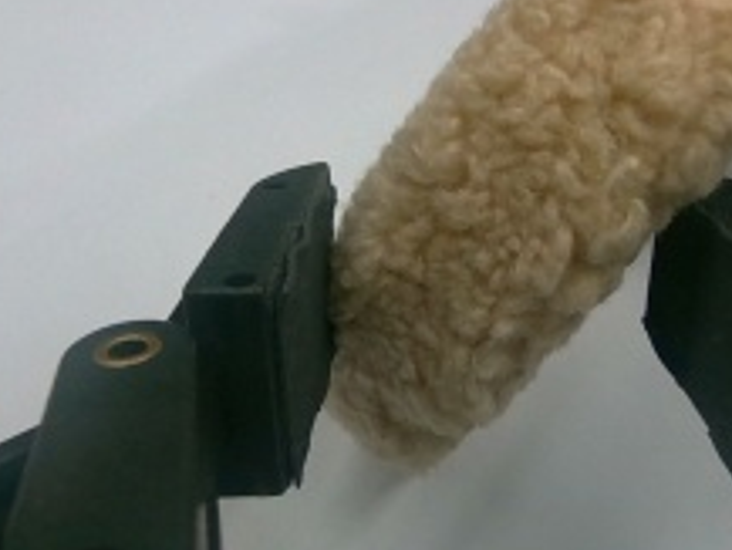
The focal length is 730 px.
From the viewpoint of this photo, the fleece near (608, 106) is 7.3 centimeters away.
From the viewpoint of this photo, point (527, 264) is 7.5 centimeters away.
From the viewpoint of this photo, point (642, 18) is 7.2 centimeters away.
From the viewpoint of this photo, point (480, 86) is 7.9 centimeters away.
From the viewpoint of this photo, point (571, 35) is 7.5 centimeters away.
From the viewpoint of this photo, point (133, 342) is 7.9 centimeters away.
